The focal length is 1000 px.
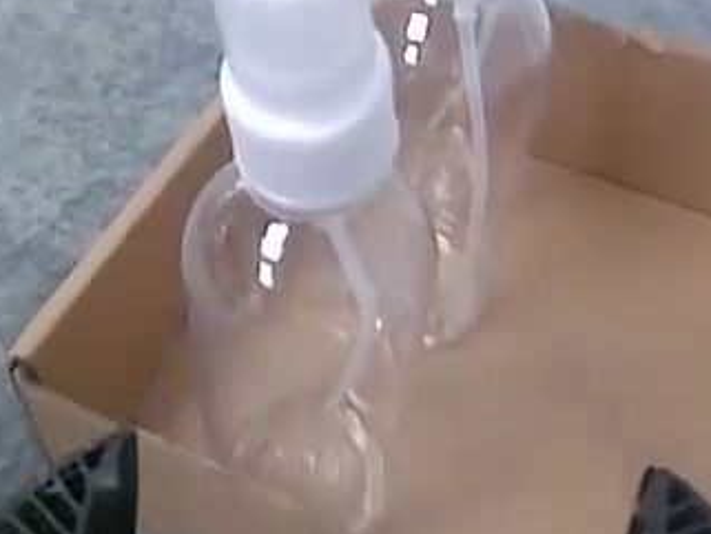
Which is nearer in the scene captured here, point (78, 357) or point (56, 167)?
point (78, 357)

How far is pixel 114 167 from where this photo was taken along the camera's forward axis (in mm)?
281

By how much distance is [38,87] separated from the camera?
0.983ft

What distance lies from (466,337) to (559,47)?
8.1 centimetres

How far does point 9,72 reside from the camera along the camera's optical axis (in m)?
0.304

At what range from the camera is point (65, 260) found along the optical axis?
0.261m

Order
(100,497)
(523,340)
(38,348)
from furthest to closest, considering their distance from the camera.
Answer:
1. (523,340)
2. (38,348)
3. (100,497)

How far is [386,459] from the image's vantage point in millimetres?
228

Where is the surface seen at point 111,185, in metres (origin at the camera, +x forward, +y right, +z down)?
(0.277, -0.069, -0.023)

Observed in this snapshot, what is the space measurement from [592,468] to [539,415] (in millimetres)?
17

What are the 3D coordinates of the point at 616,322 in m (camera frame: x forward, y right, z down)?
(0.255, 0.064, 0.014)

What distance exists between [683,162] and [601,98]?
0.090 ft

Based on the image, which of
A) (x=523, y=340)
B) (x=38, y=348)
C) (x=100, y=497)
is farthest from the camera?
(x=523, y=340)

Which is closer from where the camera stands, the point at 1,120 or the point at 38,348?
the point at 38,348

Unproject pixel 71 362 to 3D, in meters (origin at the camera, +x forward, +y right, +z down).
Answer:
(0.206, -0.060, 0.020)

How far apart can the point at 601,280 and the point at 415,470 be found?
7.4cm

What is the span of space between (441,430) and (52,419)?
8.8cm

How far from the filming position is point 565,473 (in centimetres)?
22.8

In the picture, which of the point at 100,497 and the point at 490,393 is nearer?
the point at 100,497

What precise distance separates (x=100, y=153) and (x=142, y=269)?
0.236ft

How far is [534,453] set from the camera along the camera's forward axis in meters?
0.232

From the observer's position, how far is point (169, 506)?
0.654 feet

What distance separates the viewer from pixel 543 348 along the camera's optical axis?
0.249 m
